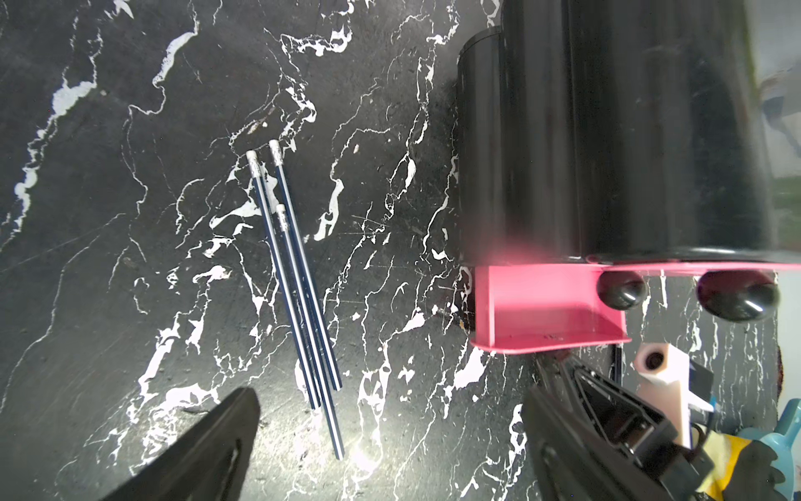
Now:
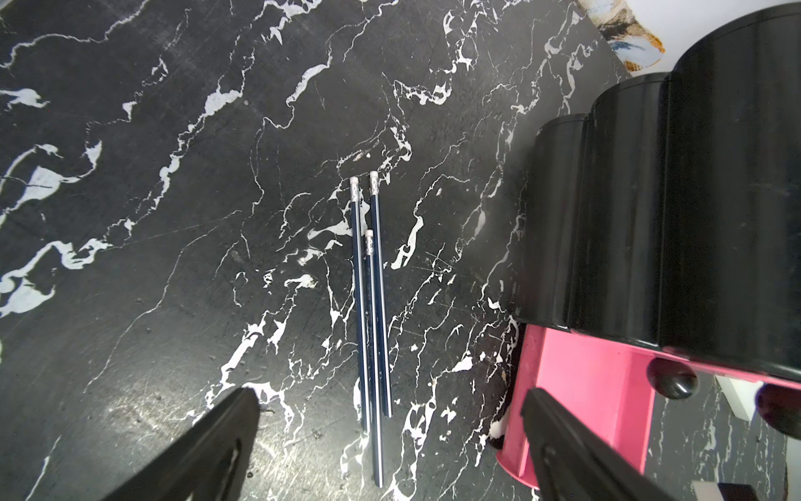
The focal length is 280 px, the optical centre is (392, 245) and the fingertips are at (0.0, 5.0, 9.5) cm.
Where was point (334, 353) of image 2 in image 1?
[265, 339]
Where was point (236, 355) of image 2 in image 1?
[153, 364]
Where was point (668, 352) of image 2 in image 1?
[594, 262]
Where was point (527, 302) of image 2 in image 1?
[466, 245]
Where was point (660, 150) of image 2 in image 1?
[565, 43]
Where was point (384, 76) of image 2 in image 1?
[266, 32]
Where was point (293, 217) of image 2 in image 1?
[188, 208]
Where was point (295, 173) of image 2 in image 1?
[180, 159]
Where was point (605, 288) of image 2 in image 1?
[530, 210]
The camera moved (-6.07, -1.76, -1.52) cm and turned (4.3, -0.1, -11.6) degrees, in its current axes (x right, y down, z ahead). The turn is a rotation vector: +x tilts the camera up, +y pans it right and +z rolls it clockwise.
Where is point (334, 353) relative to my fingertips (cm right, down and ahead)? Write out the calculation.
Match in image 1: (265, 339)
Lens distortion: small
Without the rotation = (265, 339) rotated by (-4.3, 0.1, 11.6) degrees = (244, 334)
Parallax in x = 244 - 334 = -90 px
Pixels from centre = 244 - 392 = -148 px
Depth = (focal length * move right - pixels from centre * move ahead) / parallax = (280 * (-6.07) - (-148) * (-1.52)) / (-90) = (-1699.6 - 224.96) / (-90) = -1924.56 / (-90) = 21.4 cm
Right of the camera: about -4.4 cm
Down from the camera: about 7.7 cm
Offset = (right, down, depth) - fingertips = (-4.4, 7.7, 21.4) - (0.0, 5.0, 9.5) = (-4.4, 2.7, 11.9) cm
Would closing now pinch that exact spot? no
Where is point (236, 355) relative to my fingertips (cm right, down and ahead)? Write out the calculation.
Match in image 1: (153, 364)
Lens distortion: small
Without the rotation = (153, 364) rotated by (-4.3, 0.1, 11.6) degrees = (125, 337)
Parallax in x = 125 - 236 = -111 px
Pixels from centre = 125 - 392 = -267 px
Depth = (focal length * move right - pixels from centre * move ahead) / parallax = (280 * (-6.07) - (-267) * (-1.52)) / (-111) = (-1699.6 - 405.84) / (-111) = -2105.44 / (-111) = 19.0 cm
Right of the camera: about -10.6 cm
Down from the camera: about 7.0 cm
Offset = (right, down, depth) - fingertips = (-10.6, 7.0, 19.0) - (0.0, 5.0, 9.5) = (-10.6, 2.0, 9.5) cm
Would closing now pinch that exact spot? no
